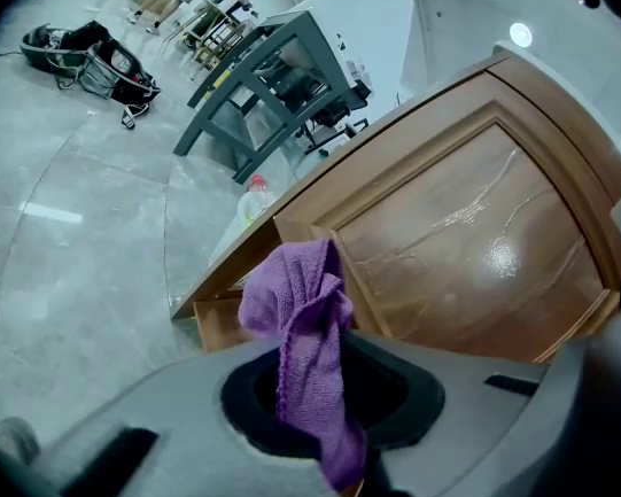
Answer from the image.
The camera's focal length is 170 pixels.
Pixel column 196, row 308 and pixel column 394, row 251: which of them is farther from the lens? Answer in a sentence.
Of pixel column 196, row 308 and pixel column 394, row 251, the more distant from the viewpoint is pixel column 196, row 308.
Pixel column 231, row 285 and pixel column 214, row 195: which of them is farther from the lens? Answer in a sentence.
Of pixel column 231, row 285 and pixel column 214, row 195, the more distant from the viewpoint is pixel column 214, row 195.
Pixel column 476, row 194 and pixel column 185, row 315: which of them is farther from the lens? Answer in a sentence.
Of pixel column 476, row 194 and pixel column 185, row 315, the more distant from the viewpoint is pixel column 185, row 315.
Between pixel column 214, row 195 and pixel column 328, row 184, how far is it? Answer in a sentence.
Pixel column 328, row 184 and pixel column 214, row 195 sit about 70 cm from each other.
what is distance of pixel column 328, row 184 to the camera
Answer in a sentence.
The distance from the camera to pixel column 328, row 184 is 15 cm.
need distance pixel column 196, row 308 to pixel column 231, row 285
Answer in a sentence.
The direct distance between pixel column 196, row 308 and pixel column 231, row 285 works out to 9 cm.
